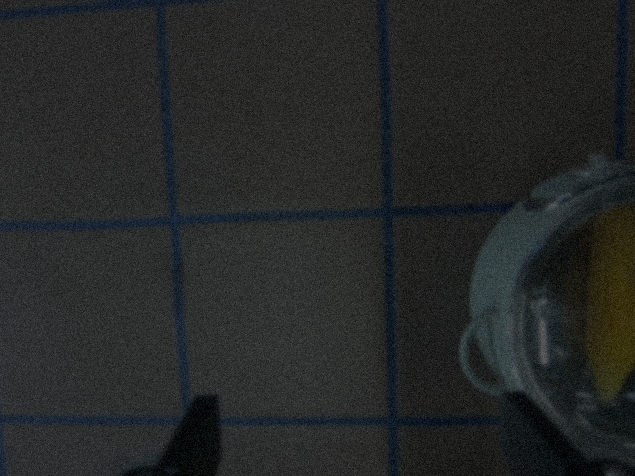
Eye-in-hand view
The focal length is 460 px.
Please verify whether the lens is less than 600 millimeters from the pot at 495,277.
yes

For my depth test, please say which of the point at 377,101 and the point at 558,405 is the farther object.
the point at 377,101

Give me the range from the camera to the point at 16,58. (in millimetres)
514 millimeters

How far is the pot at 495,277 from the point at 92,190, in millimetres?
438 millimeters

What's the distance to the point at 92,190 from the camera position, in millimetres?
522 millimeters

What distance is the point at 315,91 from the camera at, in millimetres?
493 millimeters

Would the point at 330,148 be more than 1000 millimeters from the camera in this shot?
no

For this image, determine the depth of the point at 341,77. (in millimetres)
489 millimeters

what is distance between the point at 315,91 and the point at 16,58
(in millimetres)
341 millimeters

